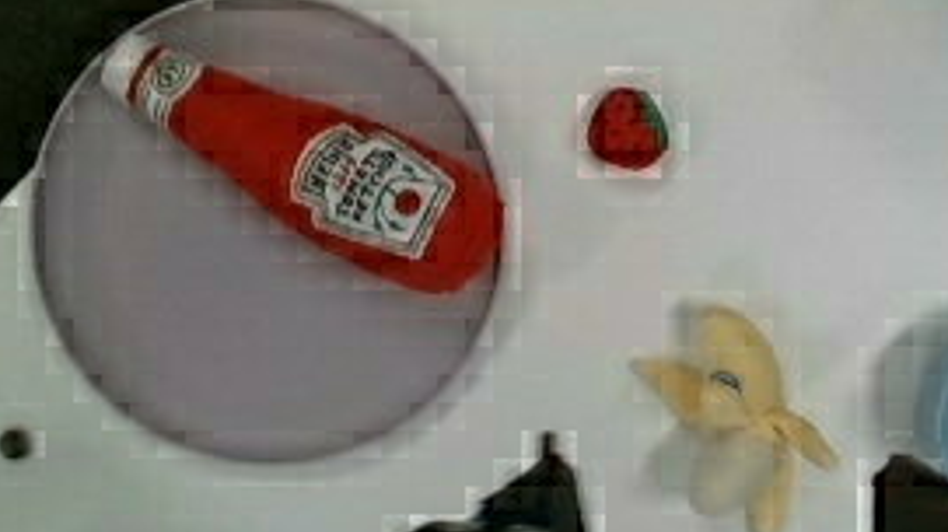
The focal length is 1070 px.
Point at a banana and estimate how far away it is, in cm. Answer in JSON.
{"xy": [732, 414], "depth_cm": 57.8}
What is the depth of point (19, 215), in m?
0.570
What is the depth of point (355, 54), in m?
0.573
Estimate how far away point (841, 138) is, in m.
0.581
